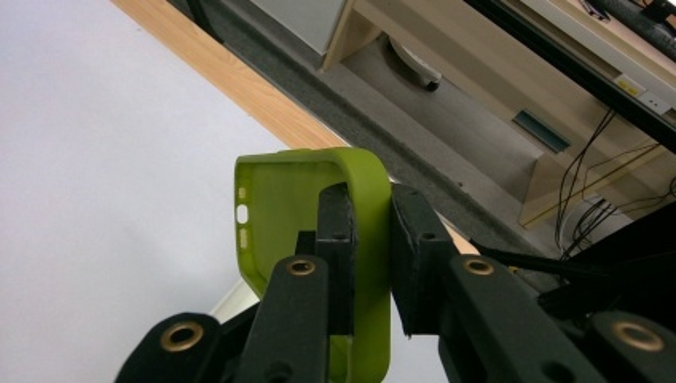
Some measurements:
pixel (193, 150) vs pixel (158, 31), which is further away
pixel (158, 31)

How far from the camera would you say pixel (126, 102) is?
422 mm

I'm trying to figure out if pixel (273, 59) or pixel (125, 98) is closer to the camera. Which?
pixel (125, 98)

